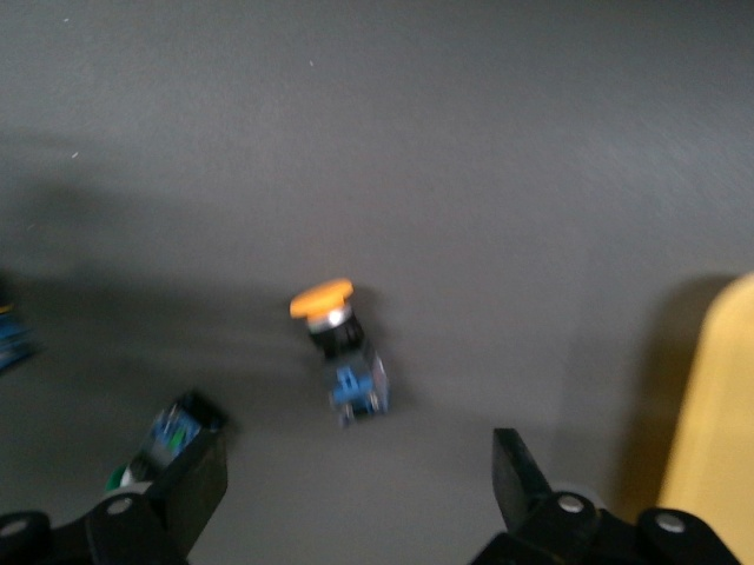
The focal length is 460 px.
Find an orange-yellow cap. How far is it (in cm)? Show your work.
Position in the image: (315, 303)
Endpoints: (291, 315), (351, 285)
Size in the image = sqrt((351 - 291)**2 + (315 - 285)**2) = 67 px
Real size ~ 4.1 cm
Depth = focal length * real size / size in the image = 460 * 4.1 / 67 = 28.1 cm
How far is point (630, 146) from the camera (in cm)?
26.1
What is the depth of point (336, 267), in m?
0.29
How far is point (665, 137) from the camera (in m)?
0.26
